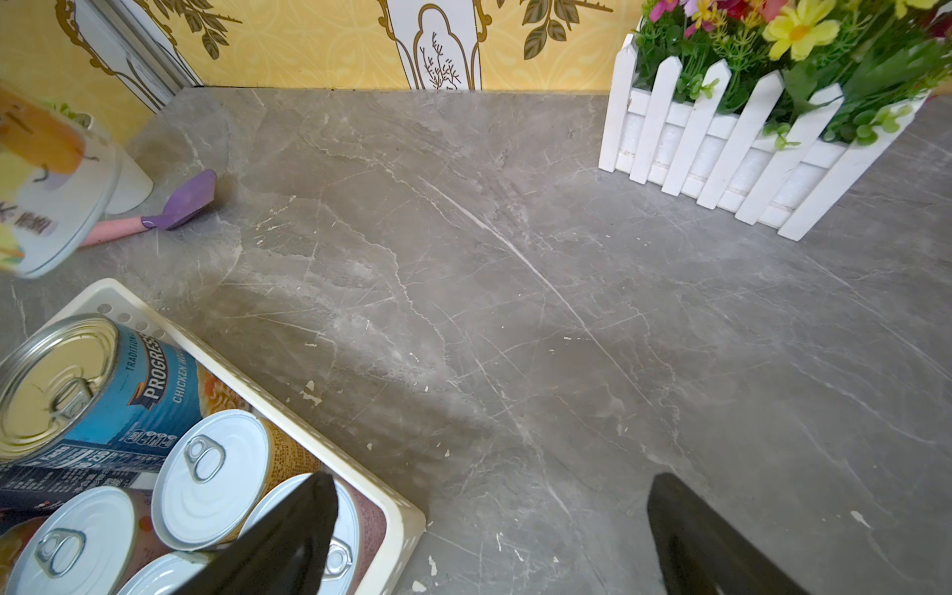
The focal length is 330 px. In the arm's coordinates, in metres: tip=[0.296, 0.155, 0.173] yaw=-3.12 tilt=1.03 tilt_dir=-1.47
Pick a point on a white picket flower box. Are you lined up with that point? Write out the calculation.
White picket flower box: pixel (705, 153)
Spot straight below the gripper: (518, 511)
Offset right in the image ≈ 0.187 m
Offset up in the image ≈ 0.265 m
Image right, in the arm's axes = (cos(yaw), sin(yaw)) = (cos(-3.12), sin(-3.12)) = (-1.000, -0.022)
Image up, in the arm's axes = (-sin(yaw), cos(yaw)) = (0.022, -1.000)
Move = offset right * image right + offset up * image up = 0.187 * (-1.000, -0.022) + 0.265 * (0.022, -1.000) = (-0.181, -0.269) m
Goal = tip + move = (0.296, 0.155) + (-0.181, -0.269) = (0.115, -0.114) m
Distance to move = sqrt((-0.181)^2 + (-0.269)^2) = 0.324 m
Lined up (within 0.02 m)? 0.324 >= 0.02, so no
